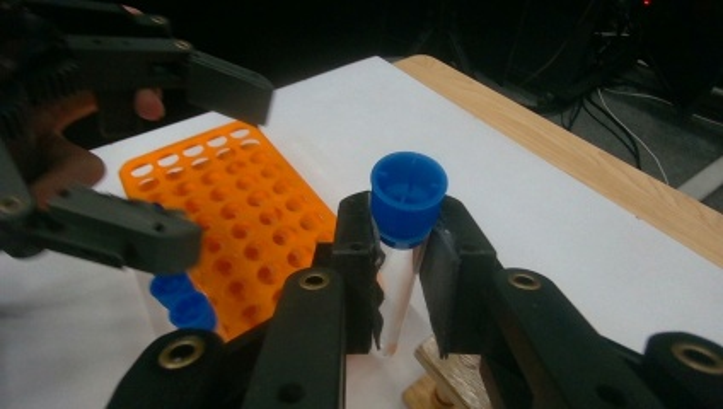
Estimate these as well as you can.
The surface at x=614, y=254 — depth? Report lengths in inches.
~12.2 in
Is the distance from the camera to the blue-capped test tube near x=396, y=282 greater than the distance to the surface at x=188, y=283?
no
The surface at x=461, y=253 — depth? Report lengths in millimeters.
~72 mm
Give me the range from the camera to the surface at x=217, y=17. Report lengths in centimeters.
~90.8 cm
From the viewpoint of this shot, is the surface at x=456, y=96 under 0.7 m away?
yes
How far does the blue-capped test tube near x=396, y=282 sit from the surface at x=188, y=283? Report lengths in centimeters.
~11.1 cm
